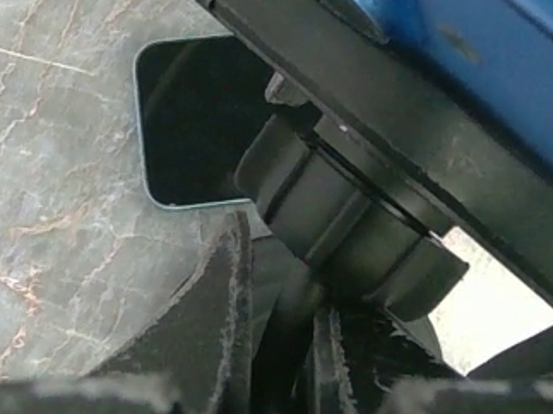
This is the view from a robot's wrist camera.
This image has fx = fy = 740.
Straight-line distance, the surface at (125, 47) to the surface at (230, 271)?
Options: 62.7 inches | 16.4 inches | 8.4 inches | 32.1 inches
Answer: 8.4 inches
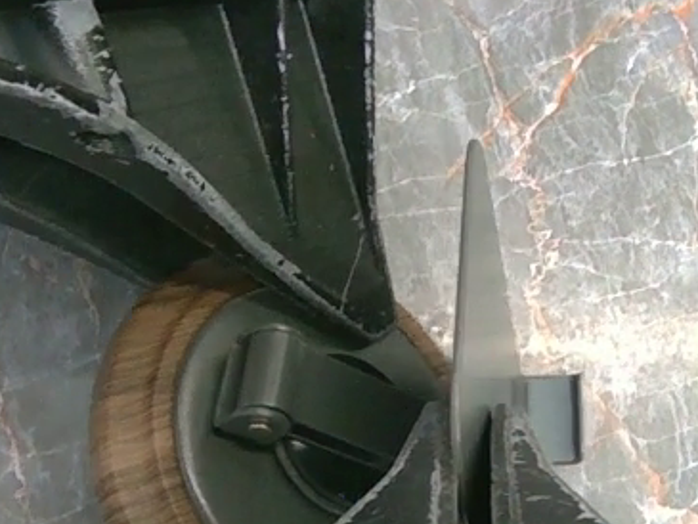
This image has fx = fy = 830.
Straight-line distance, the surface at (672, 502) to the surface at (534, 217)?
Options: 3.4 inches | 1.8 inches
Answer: 3.4 inches
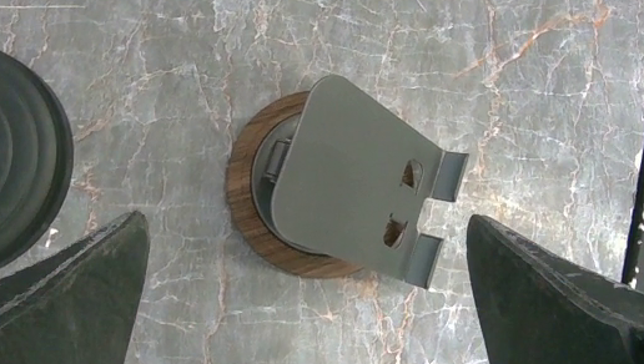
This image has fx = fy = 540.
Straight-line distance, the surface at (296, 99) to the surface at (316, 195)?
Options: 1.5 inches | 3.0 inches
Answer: 3.0 inches
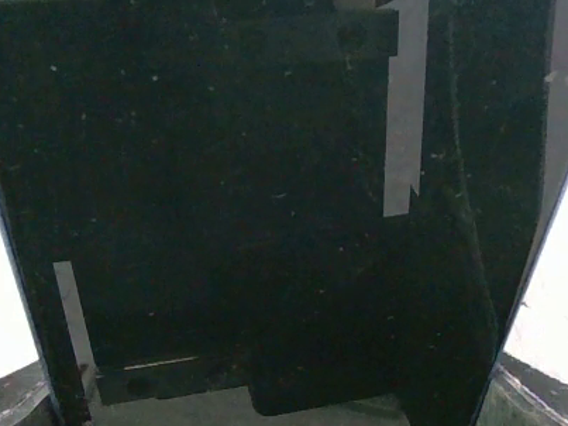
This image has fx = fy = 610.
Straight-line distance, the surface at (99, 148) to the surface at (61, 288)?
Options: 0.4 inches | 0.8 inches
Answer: 0.8 inches
